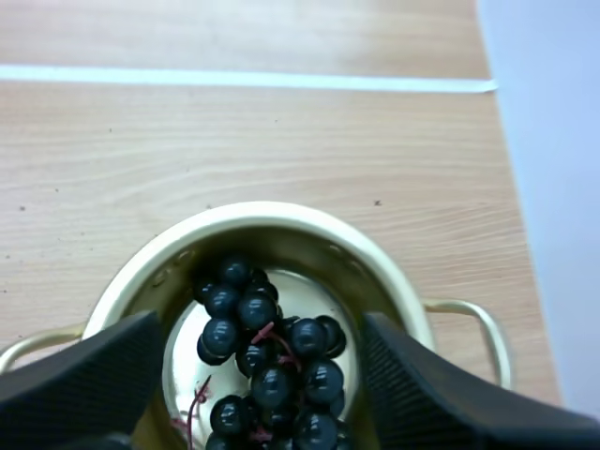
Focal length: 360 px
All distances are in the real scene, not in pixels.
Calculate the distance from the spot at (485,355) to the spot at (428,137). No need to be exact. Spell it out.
seventeen centimetres
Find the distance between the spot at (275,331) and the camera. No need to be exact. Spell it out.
twenty centimetres
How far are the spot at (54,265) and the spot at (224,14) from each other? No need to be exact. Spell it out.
twenty-three centimetres
